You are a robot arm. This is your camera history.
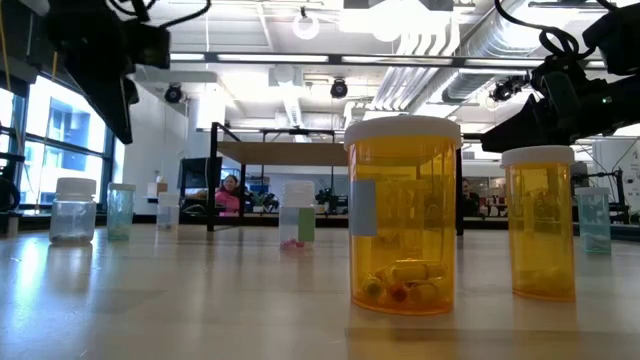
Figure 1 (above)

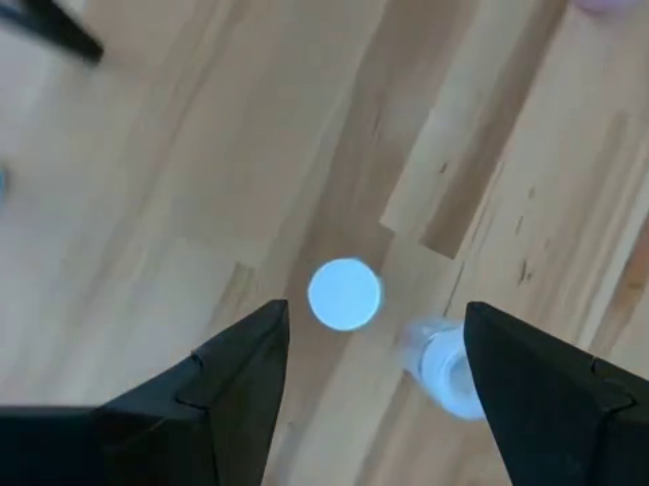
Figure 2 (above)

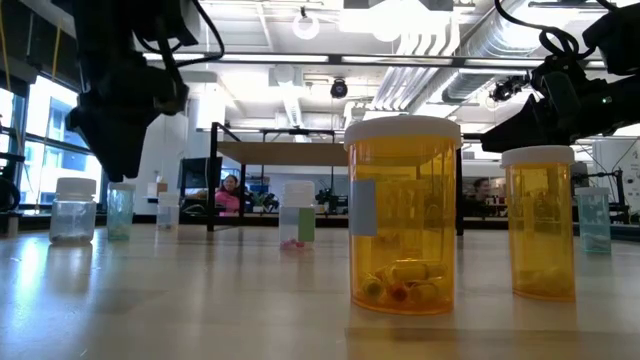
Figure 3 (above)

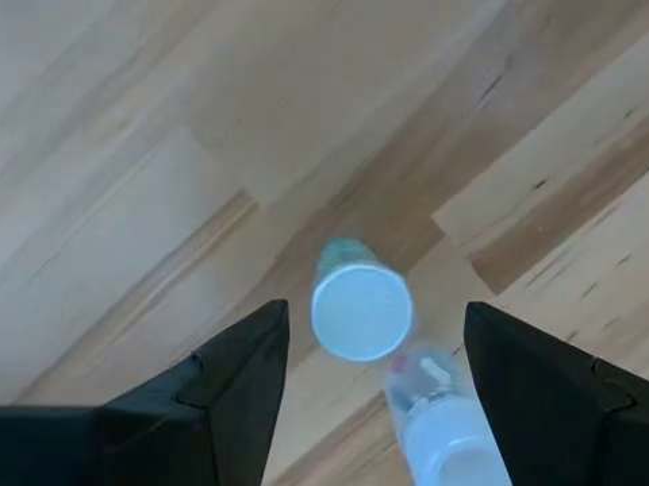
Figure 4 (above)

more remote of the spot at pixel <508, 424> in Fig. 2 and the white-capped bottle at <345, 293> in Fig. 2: white-capped bottle at <345, 293> in Fig. 2
